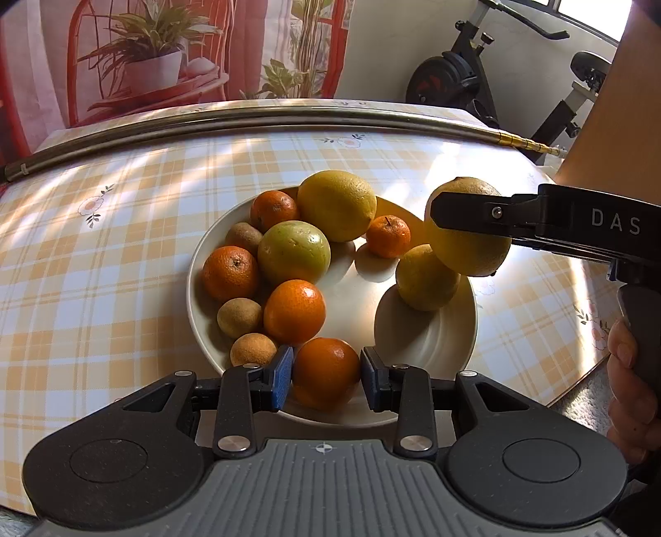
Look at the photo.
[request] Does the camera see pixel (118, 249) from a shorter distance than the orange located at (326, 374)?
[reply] no
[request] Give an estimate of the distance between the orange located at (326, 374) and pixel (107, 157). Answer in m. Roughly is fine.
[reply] 0.39m
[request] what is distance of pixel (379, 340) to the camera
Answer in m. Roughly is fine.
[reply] 0.20m
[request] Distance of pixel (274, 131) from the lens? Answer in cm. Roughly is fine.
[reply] 37cm
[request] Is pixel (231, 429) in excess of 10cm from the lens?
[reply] no
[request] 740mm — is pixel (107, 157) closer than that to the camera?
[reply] yes
